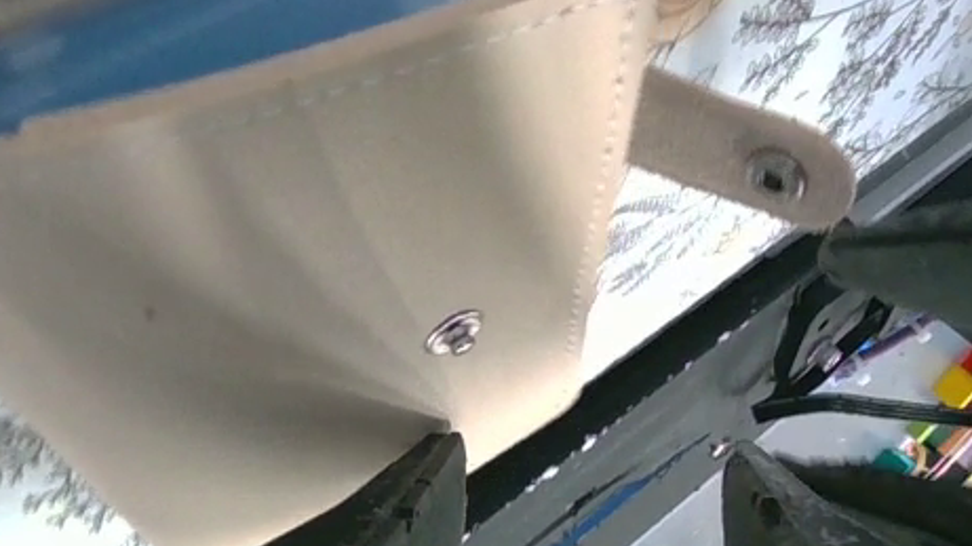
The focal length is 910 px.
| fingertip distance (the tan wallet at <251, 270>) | 6.8cm |
